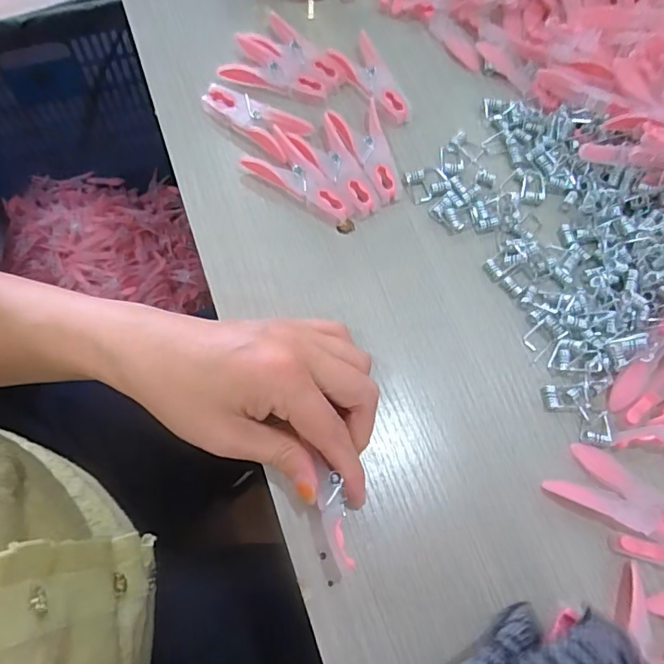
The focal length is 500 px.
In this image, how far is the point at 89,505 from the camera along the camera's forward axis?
1.147 feet

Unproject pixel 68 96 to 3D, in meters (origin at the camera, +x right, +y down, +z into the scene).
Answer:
(-0.516, -0.459, 0.987)

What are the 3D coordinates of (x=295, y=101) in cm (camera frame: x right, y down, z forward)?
(-2.6, -16.4, 36.4)

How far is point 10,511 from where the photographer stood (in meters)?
0.242

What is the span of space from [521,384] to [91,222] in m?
0.960

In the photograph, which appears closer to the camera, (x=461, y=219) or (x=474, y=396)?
(x=474, y=396)

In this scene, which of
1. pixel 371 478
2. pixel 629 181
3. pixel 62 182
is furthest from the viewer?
pixel 62 182

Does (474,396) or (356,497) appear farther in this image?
(474,396)

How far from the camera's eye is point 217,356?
0.236 meters

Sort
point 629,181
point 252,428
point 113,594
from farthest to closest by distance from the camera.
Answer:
point 629,181 > point 113,594 > point 252,428

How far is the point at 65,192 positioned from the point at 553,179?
107.6 centimetres

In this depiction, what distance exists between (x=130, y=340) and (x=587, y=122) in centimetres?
32.8

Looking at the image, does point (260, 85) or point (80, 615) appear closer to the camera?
point (80, 615)

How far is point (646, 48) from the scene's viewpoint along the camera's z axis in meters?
0.347

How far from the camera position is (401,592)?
0.822 feet

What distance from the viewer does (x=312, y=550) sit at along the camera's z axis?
0.254 m

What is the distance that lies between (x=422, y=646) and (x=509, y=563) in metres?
0.061

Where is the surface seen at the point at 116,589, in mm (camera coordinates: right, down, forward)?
(-136, 163, 310)

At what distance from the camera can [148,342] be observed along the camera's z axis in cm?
24.3

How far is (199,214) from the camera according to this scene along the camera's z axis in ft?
1.098

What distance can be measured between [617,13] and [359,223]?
0.770 ft

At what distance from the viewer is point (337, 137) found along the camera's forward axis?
34.8cm

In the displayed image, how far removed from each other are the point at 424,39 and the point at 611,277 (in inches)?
9.16
